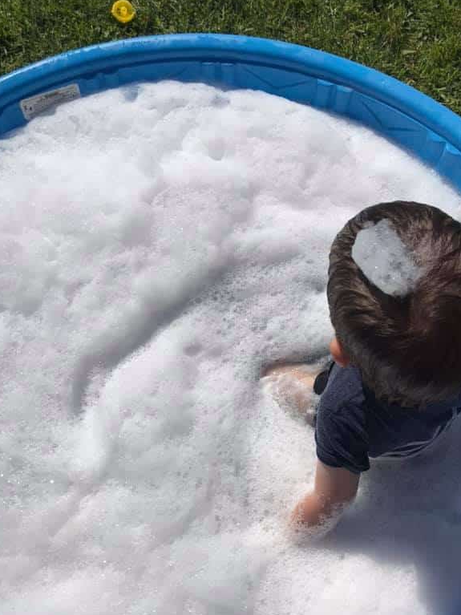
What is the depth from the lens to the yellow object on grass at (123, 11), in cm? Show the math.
Opposite edges: (123, 0), (124, 24)
Real size across the line of sight ≈ 6.8 cm
Size in pixels = √((124 - 123)² + (24 - 0)²) = 24 px
Focal length ≈ 750 px
Depth = focal length × real size / size in pixels = 750 × 6.8 / 24 = 212.5 cm
